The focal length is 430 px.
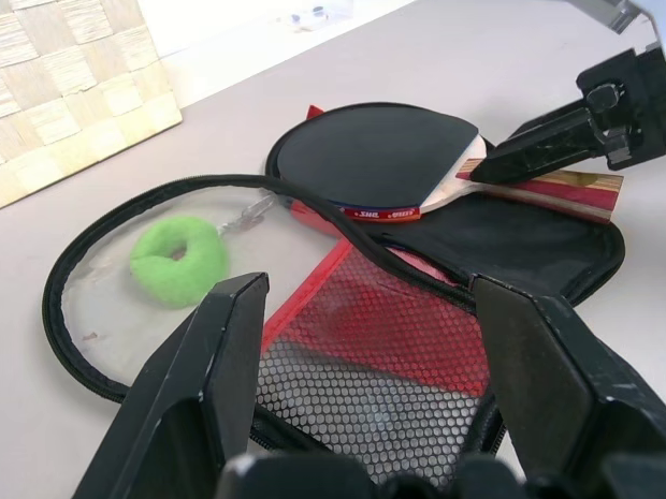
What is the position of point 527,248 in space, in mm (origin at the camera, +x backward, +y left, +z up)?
(-249, -116, 1)

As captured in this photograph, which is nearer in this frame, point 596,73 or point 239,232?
point 596,73

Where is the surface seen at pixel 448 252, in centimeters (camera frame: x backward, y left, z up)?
(-24.8, -6.8, -0.2)

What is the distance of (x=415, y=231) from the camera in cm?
26.7

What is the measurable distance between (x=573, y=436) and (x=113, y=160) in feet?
1.48

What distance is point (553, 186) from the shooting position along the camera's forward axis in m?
0.26

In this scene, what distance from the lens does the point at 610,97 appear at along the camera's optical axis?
211 mm

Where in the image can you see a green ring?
[179,259]

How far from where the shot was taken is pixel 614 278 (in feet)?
0.78

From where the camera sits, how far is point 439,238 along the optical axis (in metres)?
0.26

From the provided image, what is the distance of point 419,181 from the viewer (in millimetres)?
296

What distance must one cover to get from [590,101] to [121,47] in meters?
0.40

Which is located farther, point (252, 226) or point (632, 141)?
point (252, 226)

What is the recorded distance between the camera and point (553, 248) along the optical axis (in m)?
0.25

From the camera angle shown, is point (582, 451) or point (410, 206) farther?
point (410, 206)

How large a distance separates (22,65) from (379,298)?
35.6 cm

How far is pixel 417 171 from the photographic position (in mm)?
306
